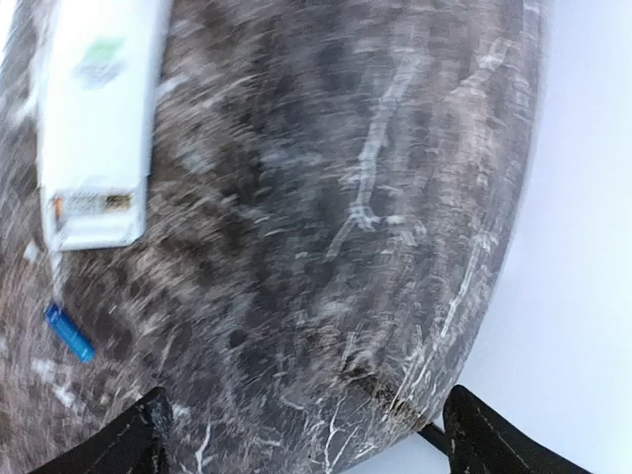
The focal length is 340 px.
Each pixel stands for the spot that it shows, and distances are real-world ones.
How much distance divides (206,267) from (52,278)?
9.8 cm

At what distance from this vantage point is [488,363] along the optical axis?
54.2cm

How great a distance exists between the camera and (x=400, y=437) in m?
0.500

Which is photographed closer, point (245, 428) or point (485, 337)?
point (245, 428)

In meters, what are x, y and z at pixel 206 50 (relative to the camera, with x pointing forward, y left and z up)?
(0.167, 0.057, 0.106)

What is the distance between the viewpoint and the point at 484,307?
508 mm

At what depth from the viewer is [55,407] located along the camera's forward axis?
170 mm

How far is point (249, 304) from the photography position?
239 mm

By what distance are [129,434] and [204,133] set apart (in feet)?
0.526

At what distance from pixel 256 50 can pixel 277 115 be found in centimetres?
4.4

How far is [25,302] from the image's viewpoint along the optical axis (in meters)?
0.147

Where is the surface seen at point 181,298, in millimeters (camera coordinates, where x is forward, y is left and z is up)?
(206, 81, -39)

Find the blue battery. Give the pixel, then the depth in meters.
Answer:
[69,333], 0.163 meters

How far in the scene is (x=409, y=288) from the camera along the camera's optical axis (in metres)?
0.348

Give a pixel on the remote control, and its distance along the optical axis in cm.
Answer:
(99, 118), 13.4 cm

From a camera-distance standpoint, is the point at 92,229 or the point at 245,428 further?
the point at 245,428

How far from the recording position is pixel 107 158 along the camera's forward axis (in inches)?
5.61

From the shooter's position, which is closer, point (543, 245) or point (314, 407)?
point (314, 407)

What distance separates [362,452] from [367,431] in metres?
0.058
